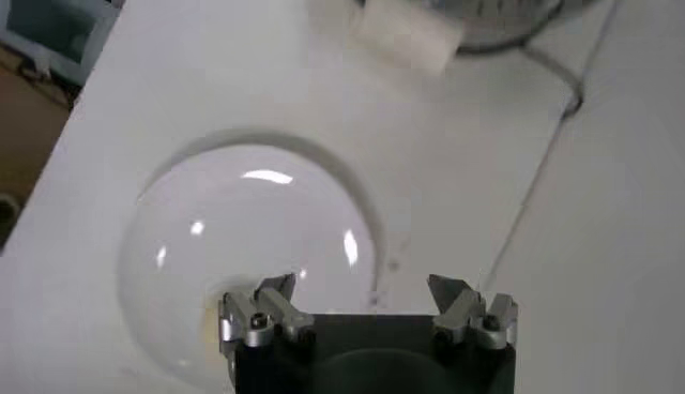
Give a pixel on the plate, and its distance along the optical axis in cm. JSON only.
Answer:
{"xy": [181, 257], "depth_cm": 43.9}

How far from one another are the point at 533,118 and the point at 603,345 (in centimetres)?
39.8

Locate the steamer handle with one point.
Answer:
[405, 41]

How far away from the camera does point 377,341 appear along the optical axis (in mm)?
147

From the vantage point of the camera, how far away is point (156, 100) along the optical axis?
1.399 feet

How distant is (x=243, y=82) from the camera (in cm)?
44.4

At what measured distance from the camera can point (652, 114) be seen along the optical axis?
22.13 inches

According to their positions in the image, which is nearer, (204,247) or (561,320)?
(204,247)

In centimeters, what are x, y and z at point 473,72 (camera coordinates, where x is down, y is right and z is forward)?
(-18.1, 18.3, 50.2)

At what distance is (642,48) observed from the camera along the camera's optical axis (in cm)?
54.9

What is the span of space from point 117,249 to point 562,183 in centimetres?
62.8

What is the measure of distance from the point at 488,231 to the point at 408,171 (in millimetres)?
157

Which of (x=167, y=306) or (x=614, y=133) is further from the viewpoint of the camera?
(x=614, y=133)

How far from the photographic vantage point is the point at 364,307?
19.34 inches

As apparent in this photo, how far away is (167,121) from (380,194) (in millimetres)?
289

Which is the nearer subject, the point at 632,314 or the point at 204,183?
the point at 204,183

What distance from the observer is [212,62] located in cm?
43.6

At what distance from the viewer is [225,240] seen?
450 millimetres

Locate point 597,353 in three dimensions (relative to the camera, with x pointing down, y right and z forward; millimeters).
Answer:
(259, 420, 580)
